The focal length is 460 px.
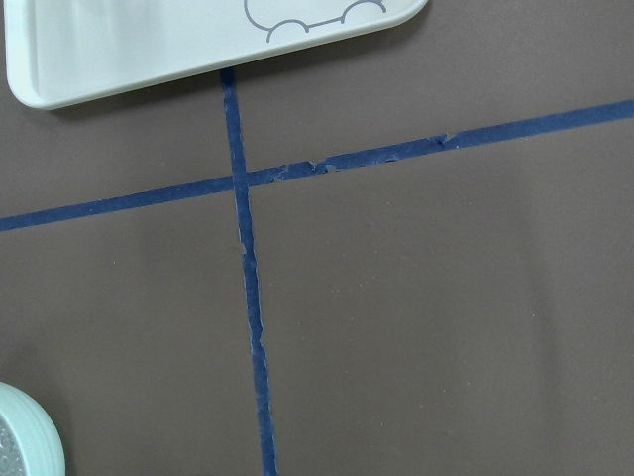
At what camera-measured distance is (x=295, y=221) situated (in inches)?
11.50

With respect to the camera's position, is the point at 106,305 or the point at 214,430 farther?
the point at 106,305

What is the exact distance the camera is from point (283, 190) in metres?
0.295

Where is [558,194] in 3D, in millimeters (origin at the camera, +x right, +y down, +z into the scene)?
(135, -24, 258)

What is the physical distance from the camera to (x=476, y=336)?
26.3cm

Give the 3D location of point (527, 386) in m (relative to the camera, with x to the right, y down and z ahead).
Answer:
(0.117, 0.083, 0.255)

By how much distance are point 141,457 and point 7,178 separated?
0.229m

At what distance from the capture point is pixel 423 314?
27.0 centimetres

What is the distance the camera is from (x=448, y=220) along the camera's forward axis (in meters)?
0.271

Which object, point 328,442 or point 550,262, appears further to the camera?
point 328,442

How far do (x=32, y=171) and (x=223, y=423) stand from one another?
233 mm

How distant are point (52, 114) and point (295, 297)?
23.2 centimetres

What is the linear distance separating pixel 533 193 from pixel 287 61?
173 mm

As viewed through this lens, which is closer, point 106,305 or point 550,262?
point 550,262

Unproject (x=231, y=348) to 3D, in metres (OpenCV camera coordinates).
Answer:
(-0.056, 0.072, 0.296)

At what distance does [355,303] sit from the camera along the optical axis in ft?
0.918

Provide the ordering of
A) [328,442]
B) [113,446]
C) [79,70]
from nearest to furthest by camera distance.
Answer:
1. [328,442]
2. [113,446]
3. [79,70]

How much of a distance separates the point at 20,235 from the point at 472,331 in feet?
1.063

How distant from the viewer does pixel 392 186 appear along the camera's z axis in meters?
0.280

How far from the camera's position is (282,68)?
301mm

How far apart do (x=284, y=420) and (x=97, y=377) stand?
137 mm

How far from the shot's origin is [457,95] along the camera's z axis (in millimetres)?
275

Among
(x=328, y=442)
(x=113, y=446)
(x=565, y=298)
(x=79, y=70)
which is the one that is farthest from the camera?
(x=79, y=70)
